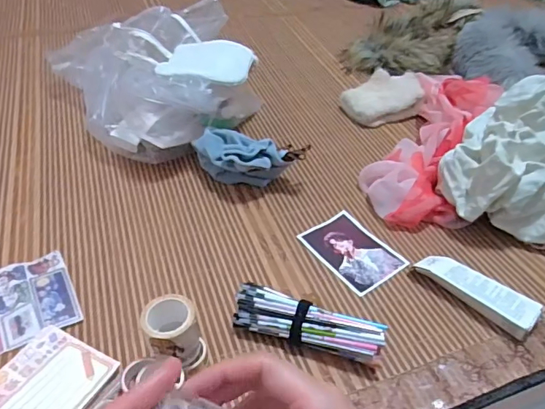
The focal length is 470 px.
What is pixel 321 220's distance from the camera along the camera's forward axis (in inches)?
21.88

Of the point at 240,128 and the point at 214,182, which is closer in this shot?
the point at 214,182

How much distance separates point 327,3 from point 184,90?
2.321 ft

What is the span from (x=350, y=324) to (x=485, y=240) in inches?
9.18

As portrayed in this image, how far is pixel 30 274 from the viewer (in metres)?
0.48

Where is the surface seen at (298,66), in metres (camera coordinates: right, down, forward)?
(0.049, -0.256, 0.881)

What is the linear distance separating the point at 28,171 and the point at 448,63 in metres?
0.74

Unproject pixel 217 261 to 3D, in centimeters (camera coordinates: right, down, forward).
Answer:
(-5.9, 6.1, 50.5)

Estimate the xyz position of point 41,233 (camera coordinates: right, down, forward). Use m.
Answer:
(-0.257, 0.033, 0.536)

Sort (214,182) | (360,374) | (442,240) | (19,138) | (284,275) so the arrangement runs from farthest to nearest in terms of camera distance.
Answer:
(19,138) > (214,182) > (442,240) > (284,275) > (360,374)

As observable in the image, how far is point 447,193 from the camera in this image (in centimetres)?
53.5

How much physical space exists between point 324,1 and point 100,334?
0.98 meters

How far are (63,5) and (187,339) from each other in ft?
3.04

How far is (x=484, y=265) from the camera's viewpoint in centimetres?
50.8

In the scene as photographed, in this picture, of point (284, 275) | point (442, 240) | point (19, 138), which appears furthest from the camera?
point (19, 138)

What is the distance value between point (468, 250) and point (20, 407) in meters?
0.46

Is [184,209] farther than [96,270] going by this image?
Yes

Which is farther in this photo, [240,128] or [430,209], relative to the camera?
[240,128]

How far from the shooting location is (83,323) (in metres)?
0.44

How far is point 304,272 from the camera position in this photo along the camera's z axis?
19.34 inches

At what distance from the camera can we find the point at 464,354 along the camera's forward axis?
40.7cm

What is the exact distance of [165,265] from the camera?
1.649 feet

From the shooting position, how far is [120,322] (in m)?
0.45
